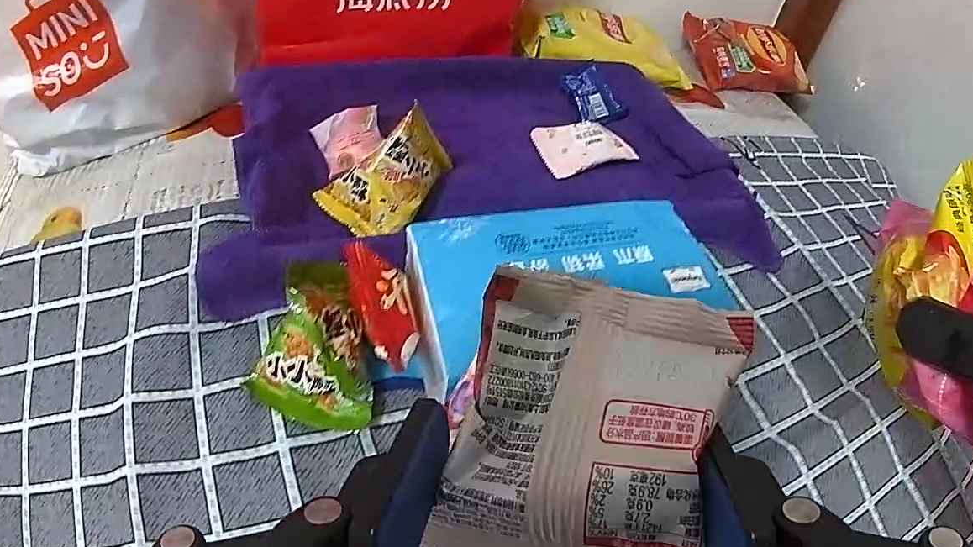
Getting the blue tissue pack at pixel (632,244) to the red packet at pixel (380,289) means moving it which way on screen, right or left?
left
does moving the red packet at pixel (380,289) to the white snack packet at pixel (570,479) mean bringing it closer to the camera or farther from the camera?
closer
Hey, can you tell me whether the blue tissue pack at pixel (632,244) is closer to the camera or farther from it than the white snack packet at pixel (570,479)?
farther
Which way, left or right, should the red packet at pixel (380,289) be dragged across the image to reach the white snack packet at pixel (570,479)?
right
Tell me whether the white snack packet at pixel (570,479) needs to go down or up in the image to reach the red packet at pixel (380,289).
up
The white snack packet at pixel (570,479) is the goal: which vertical direction on screen gets the blue tissue pack at pixel (632,244) there?
down
